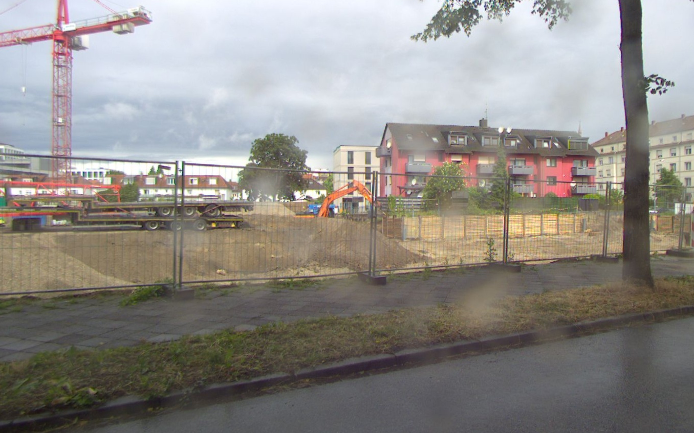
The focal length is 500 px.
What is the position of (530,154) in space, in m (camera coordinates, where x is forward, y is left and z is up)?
(77.56, -29.02, 9.47)

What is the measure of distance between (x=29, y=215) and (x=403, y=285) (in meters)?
30.3

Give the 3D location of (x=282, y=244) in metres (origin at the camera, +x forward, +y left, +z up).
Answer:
(33.07, 4.15, -1.70)

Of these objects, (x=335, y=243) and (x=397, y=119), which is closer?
(x=335, y=243)

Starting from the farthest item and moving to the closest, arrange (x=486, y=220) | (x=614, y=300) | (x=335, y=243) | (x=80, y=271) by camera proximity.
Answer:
1. (x=486, y=220)
2. (x=335, y=243)
3. (x=80, y=271)
4. (x=614, y=300)

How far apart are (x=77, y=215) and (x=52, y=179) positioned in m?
4.63

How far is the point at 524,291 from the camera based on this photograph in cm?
787

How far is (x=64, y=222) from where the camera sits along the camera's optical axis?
3590 centimetres

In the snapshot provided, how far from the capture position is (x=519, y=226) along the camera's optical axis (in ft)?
192

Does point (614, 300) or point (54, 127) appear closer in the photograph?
point (614, 300)

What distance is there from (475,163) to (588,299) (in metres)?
69.3

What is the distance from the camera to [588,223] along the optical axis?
2537 inches

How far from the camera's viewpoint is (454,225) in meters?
54.1

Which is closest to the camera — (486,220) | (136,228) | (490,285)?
(490,285)

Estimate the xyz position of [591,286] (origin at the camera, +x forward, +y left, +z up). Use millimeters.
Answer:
(8103, -4023, -1107)

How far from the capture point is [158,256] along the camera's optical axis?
29.6 meters

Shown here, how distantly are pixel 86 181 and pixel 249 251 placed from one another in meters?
11.5

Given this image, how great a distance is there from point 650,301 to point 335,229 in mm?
28232

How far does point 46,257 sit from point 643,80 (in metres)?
20.4

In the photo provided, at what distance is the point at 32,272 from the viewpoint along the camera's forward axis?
18172 mm

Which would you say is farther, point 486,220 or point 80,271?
point 486,220

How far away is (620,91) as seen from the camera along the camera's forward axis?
771cm

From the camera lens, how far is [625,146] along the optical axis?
308 inches
